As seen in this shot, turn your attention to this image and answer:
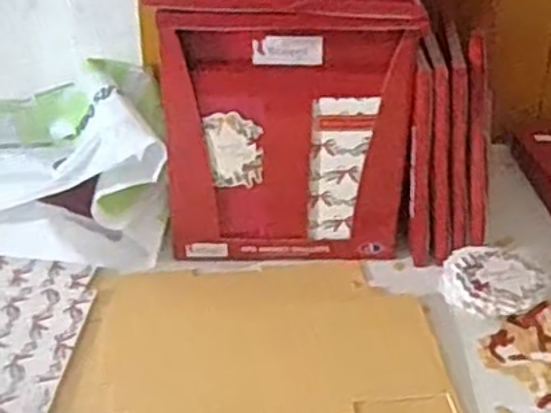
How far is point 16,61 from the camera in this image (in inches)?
35.99

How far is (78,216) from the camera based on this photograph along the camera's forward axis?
70.1 cm

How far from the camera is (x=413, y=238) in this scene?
71.2 cm

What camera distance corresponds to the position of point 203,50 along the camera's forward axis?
621 mm

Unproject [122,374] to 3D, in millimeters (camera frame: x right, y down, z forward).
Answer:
(-114, 125, 595)

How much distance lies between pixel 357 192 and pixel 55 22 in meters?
0.426

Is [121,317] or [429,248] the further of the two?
[429,248]

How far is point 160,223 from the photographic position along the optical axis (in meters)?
0.713

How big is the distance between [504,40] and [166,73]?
468 mm

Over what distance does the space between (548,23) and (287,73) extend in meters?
0.417

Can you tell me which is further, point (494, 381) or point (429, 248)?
point (429, 248)

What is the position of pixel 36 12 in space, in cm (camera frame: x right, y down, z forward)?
(-26.9, -21.8, 88.5)

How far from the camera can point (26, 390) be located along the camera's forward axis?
58.5 cm

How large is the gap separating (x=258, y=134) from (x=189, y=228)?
114 mm

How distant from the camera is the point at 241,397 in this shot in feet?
1.919

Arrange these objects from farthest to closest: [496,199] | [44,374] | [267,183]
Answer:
[496,199] → [267,183] → [44,374]

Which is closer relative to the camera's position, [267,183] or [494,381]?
[494,381]

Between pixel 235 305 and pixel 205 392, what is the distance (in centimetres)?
9.9

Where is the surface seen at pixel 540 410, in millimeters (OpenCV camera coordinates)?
(194, 149, 577)

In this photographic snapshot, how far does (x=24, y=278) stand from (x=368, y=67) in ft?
1.140

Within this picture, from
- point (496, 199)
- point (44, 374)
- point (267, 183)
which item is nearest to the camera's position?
point (44, 374)

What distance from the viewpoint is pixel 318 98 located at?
25.09 inches

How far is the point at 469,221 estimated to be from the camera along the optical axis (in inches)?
27.88
